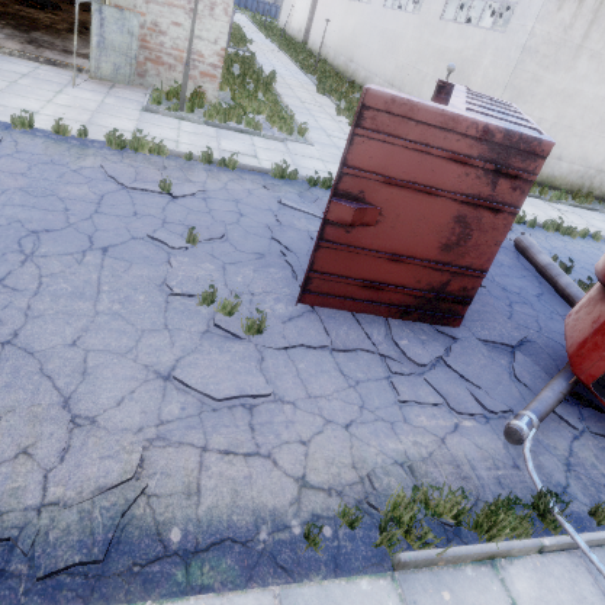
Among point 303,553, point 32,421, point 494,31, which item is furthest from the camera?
point 494,31

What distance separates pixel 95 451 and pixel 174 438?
0.66m

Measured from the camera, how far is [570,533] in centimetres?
444

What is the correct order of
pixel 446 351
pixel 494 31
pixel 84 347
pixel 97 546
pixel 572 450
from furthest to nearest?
1. pixel 494 31
2. pixel 446 351
3. pixel 572 450
4. pixel 84 347
5. pixel 97 546

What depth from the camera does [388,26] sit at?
83.6 feet

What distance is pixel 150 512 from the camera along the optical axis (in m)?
3.92

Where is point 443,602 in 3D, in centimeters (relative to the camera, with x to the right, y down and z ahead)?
(114, 237, 391)

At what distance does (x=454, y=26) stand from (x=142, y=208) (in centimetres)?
1789

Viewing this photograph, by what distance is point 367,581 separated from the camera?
3.91 meters

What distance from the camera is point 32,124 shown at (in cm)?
941

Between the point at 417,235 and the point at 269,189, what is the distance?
190 inches

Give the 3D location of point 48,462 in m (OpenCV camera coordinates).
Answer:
(-2.04, 1.26, 4.03)

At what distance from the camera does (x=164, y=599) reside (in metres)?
3.48

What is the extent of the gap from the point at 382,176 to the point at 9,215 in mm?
5284

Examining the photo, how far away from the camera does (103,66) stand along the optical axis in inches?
516

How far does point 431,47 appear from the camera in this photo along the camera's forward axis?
20.7 m

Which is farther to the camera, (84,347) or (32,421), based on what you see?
(84,347)

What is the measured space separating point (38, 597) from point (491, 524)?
3.63 meters

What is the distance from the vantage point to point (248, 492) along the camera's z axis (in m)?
4.26

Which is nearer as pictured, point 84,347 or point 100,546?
point 100,546

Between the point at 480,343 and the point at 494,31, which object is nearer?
the point at 480,343

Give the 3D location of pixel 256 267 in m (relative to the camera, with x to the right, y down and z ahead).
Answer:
(-0.71, -0.58, 7.31)

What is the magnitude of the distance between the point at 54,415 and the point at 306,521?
2.37m
